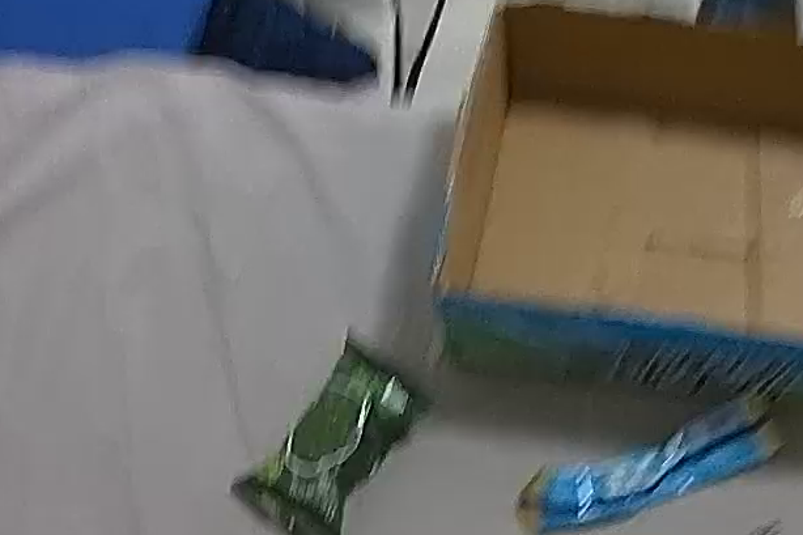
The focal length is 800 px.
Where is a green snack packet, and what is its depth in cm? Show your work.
Pixel: (361, 412)
Endpoints: (277, 525), (398, 372)
Size in pixels = sqrt((398 - 277)^2 + (525 - 372)^2) = 195 px
Physical size: about 13.1 cm
Depth = focal length * physical size / size in pixels = 800 * 13.1 / 195 = 53.7 cm
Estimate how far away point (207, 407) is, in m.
0.554
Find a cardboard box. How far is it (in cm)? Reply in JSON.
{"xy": [674, 207], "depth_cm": 63.6}
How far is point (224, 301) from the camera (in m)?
0.595
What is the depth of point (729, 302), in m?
0.591
